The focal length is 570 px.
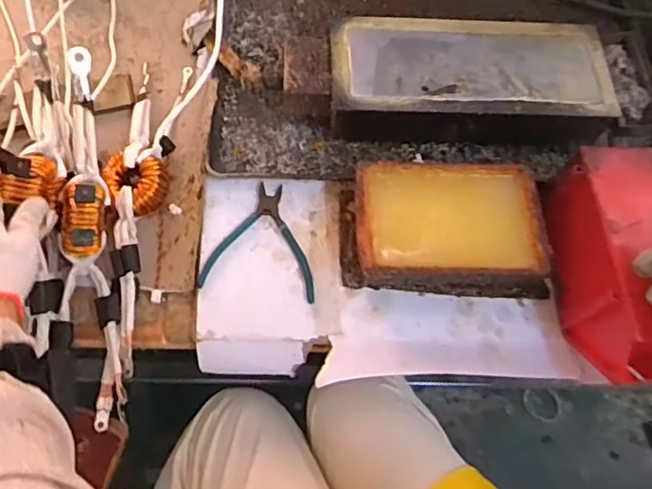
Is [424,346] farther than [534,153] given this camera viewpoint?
No

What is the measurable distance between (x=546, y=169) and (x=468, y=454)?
36.10 inches

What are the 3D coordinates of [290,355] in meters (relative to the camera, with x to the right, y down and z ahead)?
(-0.038, 0.117, 0.632)

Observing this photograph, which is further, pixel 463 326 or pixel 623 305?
pixel 463 326

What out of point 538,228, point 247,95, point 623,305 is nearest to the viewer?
point 623,305

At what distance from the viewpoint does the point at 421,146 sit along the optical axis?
0.72 metres

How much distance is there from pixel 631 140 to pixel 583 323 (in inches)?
11.46

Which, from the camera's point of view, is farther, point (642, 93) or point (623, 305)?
point (642, 93)

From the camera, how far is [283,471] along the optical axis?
2.113ft

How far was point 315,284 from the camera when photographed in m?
0.65

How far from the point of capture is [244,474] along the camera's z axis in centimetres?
65.1

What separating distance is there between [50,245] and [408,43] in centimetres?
48.1

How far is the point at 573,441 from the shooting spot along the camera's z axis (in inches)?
57.95

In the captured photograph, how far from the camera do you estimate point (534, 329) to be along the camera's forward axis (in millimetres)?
642

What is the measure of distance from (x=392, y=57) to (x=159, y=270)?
37.4cm

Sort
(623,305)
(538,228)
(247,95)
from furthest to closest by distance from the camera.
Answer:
(247,95) > (538,228) > (623,305)

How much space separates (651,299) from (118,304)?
1.741ft

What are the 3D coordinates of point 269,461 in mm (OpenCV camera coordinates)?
(-62, 233, 652)

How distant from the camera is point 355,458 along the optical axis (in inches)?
25.99

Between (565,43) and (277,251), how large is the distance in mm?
447

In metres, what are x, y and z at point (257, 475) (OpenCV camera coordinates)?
(-0.074, 0.246, 0.645)

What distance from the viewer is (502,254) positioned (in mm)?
628

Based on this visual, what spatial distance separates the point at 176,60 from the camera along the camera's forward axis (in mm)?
760
